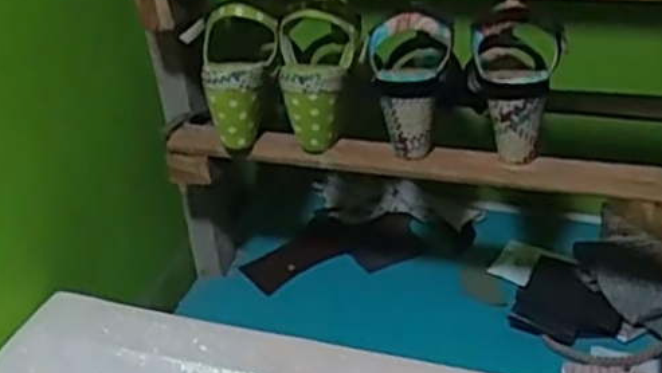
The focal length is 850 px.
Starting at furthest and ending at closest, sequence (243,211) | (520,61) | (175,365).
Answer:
(243,211) > (520,61) > (175,365)

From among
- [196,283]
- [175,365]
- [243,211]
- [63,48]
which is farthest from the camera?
[243,211]

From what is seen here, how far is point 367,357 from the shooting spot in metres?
0.755

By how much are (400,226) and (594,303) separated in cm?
30.4

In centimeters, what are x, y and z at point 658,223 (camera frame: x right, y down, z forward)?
(41.1, 4.6, 106.8)

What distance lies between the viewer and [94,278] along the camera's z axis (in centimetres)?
93.0

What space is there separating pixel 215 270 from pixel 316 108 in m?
0.344

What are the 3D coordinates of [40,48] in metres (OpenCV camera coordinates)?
(-0.285, -0.135, 0.827)

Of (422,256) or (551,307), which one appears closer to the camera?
(551,307)

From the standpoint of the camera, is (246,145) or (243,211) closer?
(246,145)

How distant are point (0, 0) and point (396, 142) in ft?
1.306

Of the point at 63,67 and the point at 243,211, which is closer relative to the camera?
the point at 63,67

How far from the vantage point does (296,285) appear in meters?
1.095

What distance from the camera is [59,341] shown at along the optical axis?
2.656 feet

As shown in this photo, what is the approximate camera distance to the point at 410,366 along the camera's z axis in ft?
2.446

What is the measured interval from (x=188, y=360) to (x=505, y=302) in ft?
1.416

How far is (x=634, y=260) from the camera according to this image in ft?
3.426

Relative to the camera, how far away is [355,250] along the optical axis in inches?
44.83

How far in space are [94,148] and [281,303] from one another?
32.9cm

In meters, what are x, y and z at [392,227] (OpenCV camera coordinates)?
(0.087, 0.058, 1.193)

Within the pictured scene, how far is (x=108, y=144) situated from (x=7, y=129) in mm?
143

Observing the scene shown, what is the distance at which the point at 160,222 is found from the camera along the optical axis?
1038 millimetres

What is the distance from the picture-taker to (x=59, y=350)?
801mm
